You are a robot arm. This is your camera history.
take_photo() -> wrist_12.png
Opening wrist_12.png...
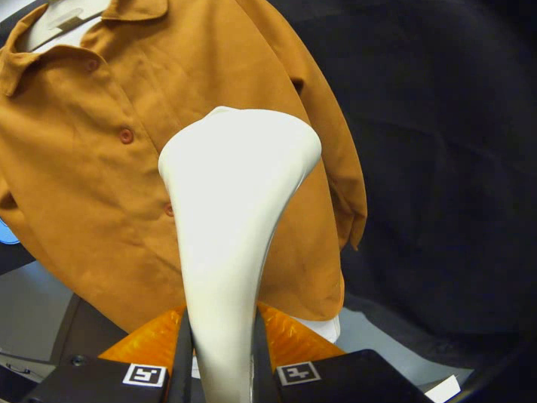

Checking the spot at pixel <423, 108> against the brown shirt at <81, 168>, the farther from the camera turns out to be the spot at pixel <423, 108>.
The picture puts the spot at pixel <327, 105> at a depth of twenty-seven centimetres.
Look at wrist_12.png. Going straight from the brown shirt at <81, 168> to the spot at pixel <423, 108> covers seventy-two centimetres.
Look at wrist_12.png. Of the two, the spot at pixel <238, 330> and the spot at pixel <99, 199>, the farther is the spot at pixel <99, 199>.
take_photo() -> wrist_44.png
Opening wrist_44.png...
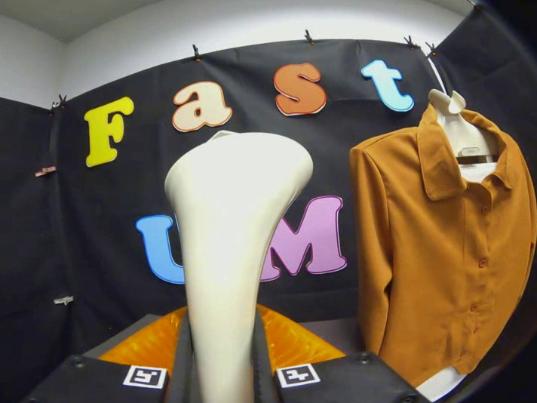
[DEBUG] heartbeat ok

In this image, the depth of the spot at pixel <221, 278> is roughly eleven centimetres.
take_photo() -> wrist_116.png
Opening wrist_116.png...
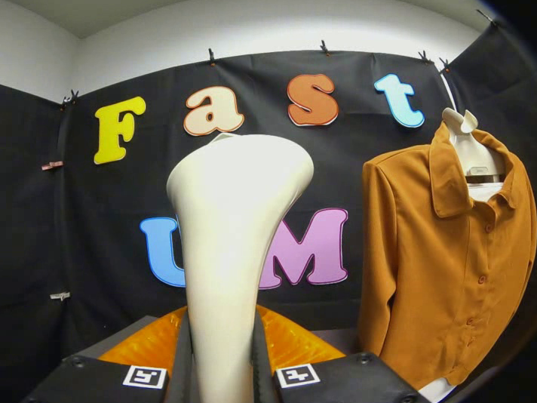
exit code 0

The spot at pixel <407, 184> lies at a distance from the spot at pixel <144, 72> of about one hundred thirty-one centimetres.
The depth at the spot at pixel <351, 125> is eighty-eight centimetres.
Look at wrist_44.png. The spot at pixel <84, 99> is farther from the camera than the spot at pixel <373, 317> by fifty-seven centimetres.
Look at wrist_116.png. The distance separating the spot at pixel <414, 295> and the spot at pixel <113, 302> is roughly one hundred ten centimetres.
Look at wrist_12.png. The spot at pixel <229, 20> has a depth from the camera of twenty centimetres.
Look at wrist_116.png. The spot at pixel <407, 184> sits thirty-three centimetres from the camera.
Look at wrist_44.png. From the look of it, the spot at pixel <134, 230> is eighty-six centimetres from the camera.
